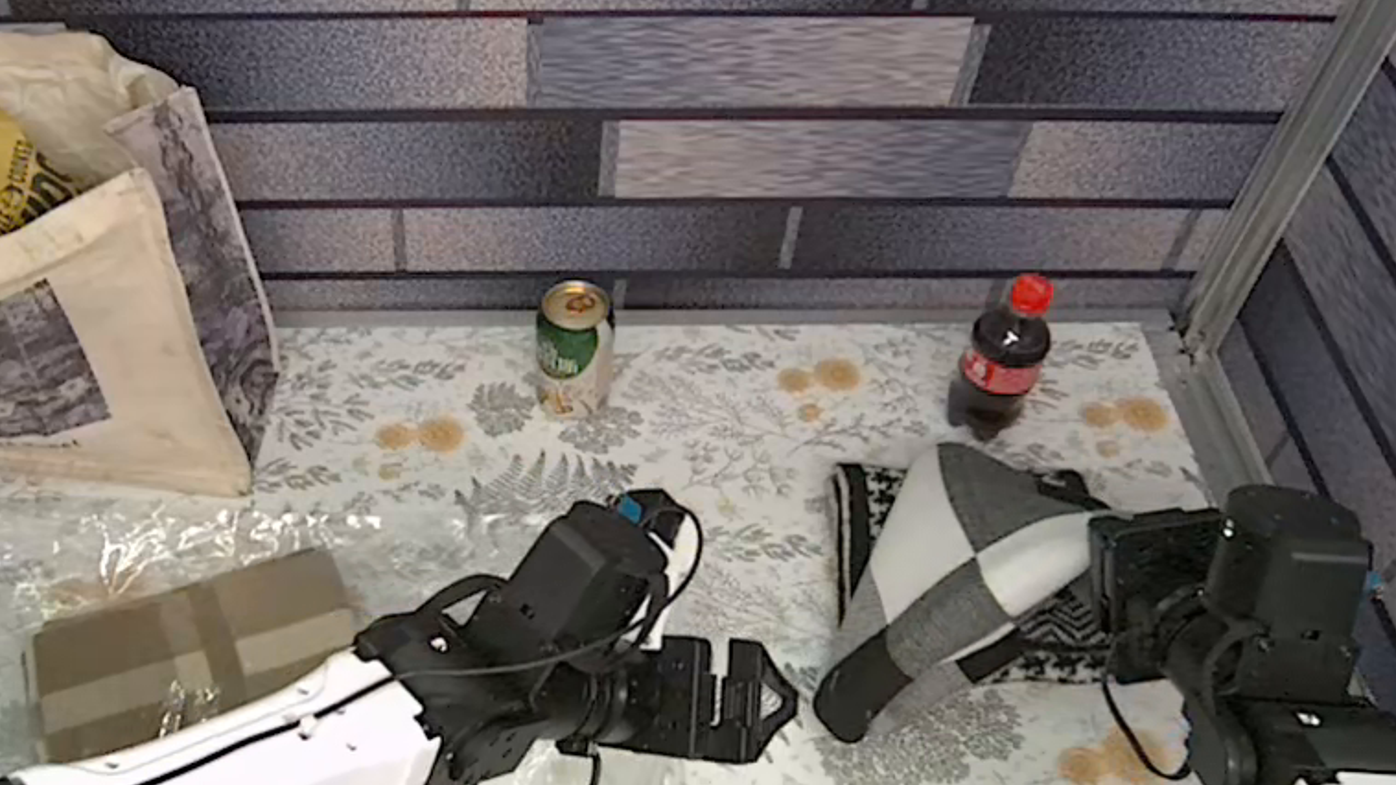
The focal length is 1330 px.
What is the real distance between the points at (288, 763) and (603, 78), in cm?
71.3
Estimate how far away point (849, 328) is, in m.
1.237
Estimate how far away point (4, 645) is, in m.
1.013
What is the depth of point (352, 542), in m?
1.072
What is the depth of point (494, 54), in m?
1.071
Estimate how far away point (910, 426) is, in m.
1.157
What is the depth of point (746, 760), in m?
0.714
